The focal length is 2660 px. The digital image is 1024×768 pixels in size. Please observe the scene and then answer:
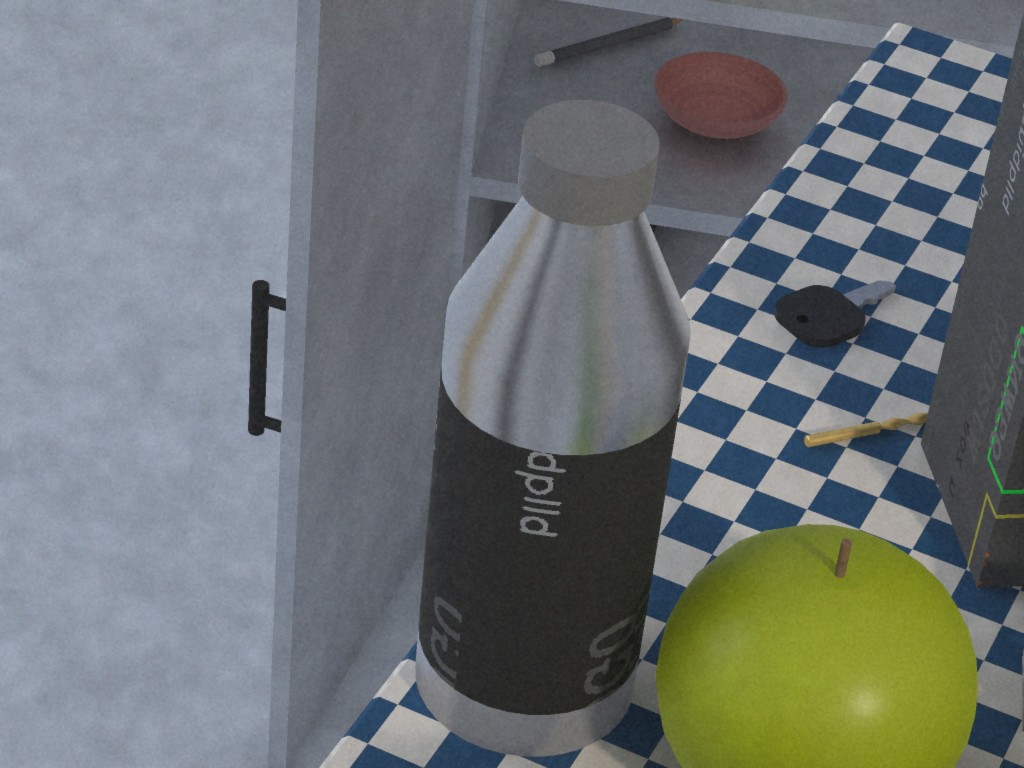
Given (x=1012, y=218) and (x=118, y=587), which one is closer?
(x=1012, y=218)

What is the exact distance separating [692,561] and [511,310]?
0.157m

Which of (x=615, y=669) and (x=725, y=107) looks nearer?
(x=615, y=669)

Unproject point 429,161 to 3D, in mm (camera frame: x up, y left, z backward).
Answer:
(152, 56, -1817)

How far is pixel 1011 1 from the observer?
1.816 m

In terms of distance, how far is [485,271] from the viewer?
0.598 meters

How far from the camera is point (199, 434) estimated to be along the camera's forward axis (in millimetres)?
2204

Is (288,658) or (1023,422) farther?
(288,658)

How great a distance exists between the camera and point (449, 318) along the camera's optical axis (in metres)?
0.607

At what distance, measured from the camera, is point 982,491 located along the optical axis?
28.28 inches

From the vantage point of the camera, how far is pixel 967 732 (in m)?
0.628

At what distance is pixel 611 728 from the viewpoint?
67.2 centimetres

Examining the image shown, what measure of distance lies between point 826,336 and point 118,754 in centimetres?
121.5

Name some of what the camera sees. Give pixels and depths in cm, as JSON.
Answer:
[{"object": "key", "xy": [828, 312], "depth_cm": 81.2}]

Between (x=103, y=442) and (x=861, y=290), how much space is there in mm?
1435

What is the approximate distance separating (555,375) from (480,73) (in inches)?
50.23

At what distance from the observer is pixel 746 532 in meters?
0.735

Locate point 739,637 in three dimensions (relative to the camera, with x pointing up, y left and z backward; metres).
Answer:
(-0.058, -0.052, -0.613)
